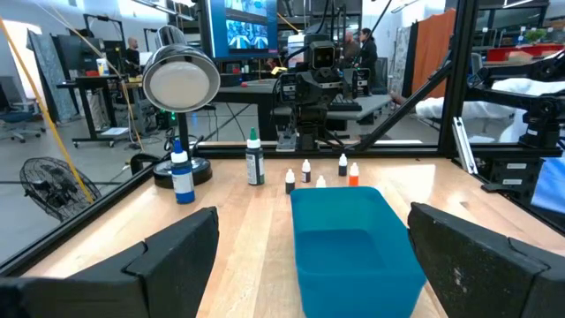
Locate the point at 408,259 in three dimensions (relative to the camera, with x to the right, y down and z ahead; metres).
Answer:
(0.137, 0.108, 0.316)

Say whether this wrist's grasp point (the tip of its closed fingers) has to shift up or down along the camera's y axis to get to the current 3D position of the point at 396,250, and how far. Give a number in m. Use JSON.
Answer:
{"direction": "down", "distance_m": 0.088}

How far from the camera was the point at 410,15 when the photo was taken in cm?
368.7

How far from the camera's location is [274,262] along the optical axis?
376 millimetres

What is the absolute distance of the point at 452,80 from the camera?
2.259ft

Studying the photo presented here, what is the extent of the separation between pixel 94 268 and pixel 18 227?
2.578m

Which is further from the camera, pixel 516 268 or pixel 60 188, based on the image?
pixel 60 188

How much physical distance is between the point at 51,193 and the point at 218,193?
1.740m

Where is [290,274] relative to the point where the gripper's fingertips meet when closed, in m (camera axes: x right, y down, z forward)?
(-0.004, 0.121, 0.246)

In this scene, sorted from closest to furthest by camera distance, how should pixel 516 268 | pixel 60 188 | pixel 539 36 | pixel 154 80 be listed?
pixel 516 268 → pixel 154 80 → pixel 60 188 → pixel 539 36

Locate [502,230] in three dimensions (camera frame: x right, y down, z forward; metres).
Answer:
(0.330, 0.103, 0.429)

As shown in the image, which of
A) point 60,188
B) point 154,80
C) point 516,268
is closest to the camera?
point 516,268

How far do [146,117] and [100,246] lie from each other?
3.672 metres

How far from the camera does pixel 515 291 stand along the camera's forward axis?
0.203 feet

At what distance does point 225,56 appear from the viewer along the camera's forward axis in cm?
127.8

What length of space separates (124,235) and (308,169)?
0.368 meters

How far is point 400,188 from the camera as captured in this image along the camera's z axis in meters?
0.577

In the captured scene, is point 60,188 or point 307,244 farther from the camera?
point 60,188

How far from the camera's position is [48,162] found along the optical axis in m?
1.781

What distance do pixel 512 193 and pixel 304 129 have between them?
1.516 feet

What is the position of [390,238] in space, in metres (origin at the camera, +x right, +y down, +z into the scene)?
(0.133, 0.097, 0.359)

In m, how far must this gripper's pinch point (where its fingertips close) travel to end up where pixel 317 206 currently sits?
0.338

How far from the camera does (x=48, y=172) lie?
1.724 metres

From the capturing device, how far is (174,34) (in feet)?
1.773

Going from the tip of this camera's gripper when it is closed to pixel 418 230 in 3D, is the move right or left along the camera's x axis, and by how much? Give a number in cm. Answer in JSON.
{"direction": "right", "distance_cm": 3.6}

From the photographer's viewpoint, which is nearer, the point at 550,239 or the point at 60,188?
the point at 550,239

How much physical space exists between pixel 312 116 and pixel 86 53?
12.709ft
